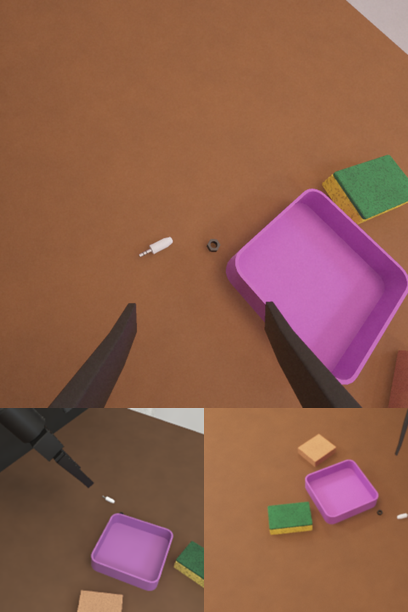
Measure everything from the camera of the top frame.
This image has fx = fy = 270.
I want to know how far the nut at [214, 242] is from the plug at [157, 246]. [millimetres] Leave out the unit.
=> 64
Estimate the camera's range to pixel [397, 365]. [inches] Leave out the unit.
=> 11.3
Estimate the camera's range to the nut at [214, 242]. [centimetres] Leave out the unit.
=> 30.8
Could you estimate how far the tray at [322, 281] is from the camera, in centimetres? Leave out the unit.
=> 31.4
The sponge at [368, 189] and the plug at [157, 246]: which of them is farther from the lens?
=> sponge
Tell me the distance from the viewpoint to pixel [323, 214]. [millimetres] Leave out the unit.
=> 345
